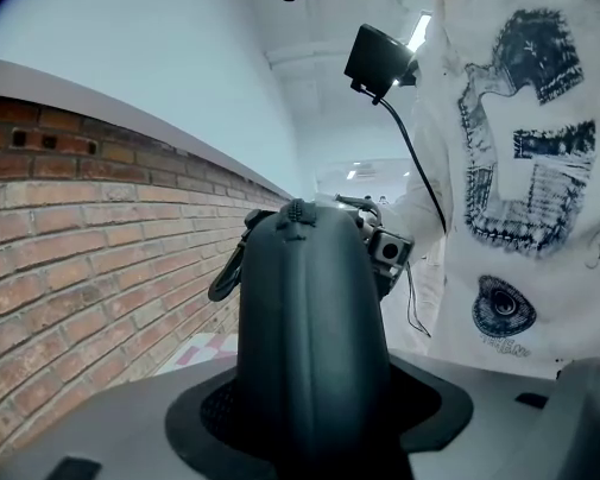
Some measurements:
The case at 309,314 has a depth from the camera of 0.069m.
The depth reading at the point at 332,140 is 2.508m.
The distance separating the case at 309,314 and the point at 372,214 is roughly 0.186m.
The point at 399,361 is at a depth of 0.071m.
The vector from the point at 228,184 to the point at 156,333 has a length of 0.849m.
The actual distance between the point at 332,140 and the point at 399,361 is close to 2.909m.
